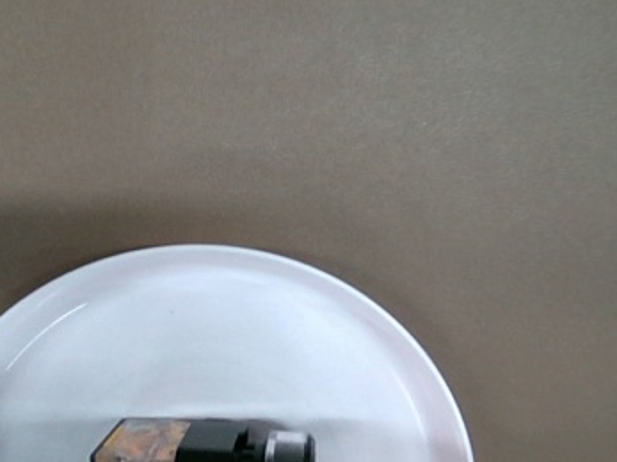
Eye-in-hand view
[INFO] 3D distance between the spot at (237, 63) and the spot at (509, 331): 13 centimeters
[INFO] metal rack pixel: Not visible
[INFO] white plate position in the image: (45, 370)
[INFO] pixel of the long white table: Long white table not visible
